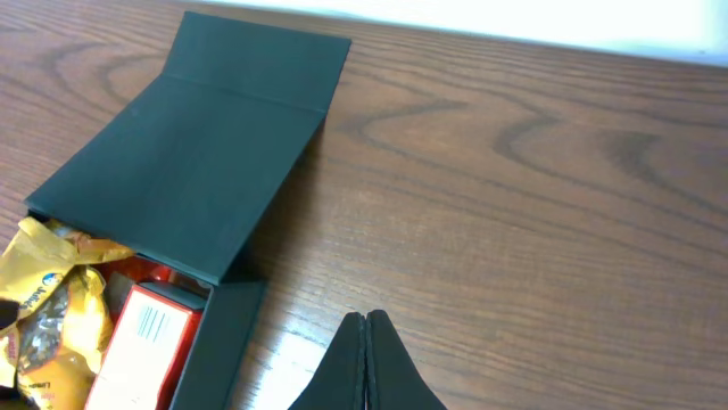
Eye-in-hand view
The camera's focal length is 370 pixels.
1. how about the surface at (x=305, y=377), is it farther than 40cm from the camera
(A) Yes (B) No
(B)
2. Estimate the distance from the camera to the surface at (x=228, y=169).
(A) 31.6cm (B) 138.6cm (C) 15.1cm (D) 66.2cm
(A)
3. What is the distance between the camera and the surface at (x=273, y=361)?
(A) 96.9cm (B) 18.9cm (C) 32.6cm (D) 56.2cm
(C)
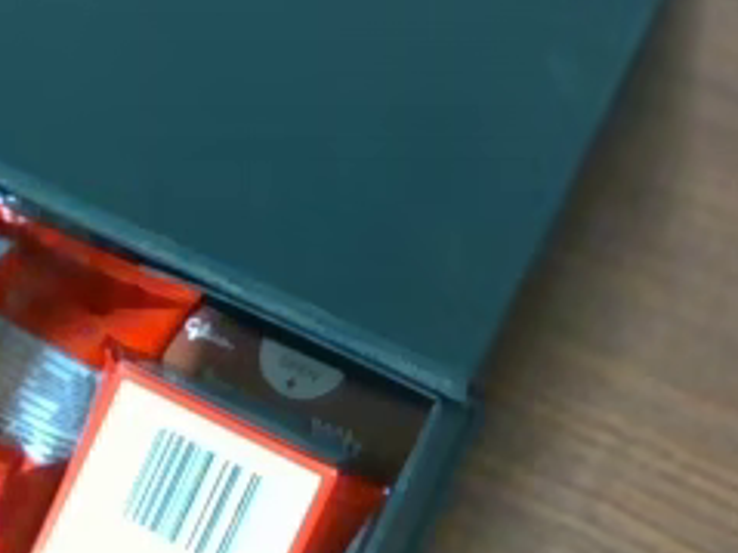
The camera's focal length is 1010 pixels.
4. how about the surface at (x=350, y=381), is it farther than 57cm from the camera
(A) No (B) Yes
(A)
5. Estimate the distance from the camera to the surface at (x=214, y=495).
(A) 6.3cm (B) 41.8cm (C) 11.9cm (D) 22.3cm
(D)
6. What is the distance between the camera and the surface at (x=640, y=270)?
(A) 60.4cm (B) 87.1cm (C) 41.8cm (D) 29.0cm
(D)
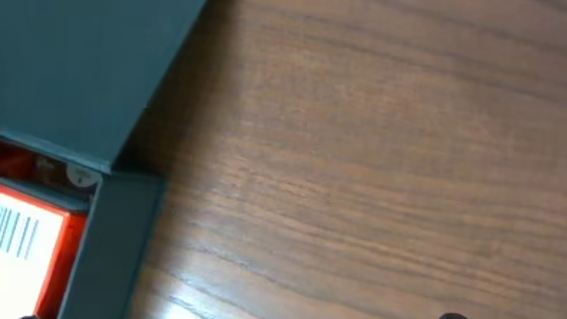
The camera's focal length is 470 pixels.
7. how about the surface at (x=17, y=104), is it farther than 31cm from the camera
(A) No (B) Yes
(A)
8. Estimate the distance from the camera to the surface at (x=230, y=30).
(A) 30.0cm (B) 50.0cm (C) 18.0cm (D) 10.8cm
(A)
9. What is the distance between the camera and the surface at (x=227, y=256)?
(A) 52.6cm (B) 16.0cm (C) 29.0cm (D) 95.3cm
(C)
